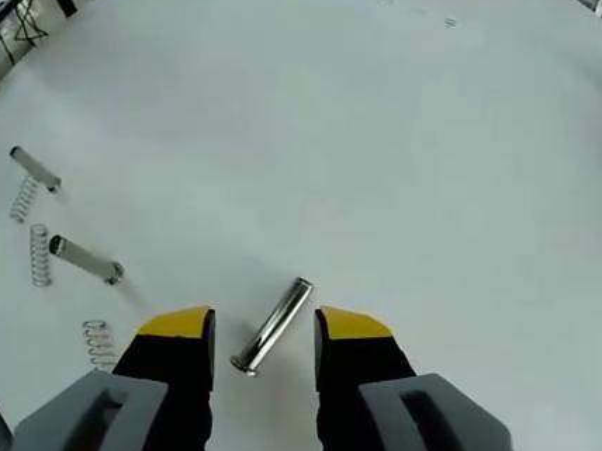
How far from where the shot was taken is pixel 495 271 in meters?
0.16

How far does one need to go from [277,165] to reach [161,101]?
0.13 meters

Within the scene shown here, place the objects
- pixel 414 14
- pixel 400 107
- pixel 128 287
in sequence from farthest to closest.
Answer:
1. pixel 414 14
2. pixel 400 107
3. pixel 128 287

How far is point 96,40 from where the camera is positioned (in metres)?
0.30

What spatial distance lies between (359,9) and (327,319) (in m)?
0.33

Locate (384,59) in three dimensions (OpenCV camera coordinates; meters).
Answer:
(0.080, -0.143, 0.229)

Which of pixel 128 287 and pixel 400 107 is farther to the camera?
pixel 400 107

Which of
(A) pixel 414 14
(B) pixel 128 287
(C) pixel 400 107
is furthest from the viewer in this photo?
(A) pixel 414 14

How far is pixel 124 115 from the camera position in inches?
8.78

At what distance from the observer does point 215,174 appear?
192 mm

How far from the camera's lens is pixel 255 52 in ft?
0.80

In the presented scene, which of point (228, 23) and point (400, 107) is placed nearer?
point (400, 107)

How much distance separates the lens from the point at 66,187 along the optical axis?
0.20 m

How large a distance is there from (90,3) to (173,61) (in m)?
0.46

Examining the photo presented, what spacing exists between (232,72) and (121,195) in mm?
143

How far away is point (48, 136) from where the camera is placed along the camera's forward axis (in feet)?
0.74

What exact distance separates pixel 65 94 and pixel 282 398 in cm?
38.5

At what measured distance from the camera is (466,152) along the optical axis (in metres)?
0.19

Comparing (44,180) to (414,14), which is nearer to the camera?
(44,180)

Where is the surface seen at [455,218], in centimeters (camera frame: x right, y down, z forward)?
(9.8, -0.1, 17.1)

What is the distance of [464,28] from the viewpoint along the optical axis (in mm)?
251

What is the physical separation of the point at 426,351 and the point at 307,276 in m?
0.08

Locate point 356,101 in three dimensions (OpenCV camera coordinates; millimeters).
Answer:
(45, -92, 211)
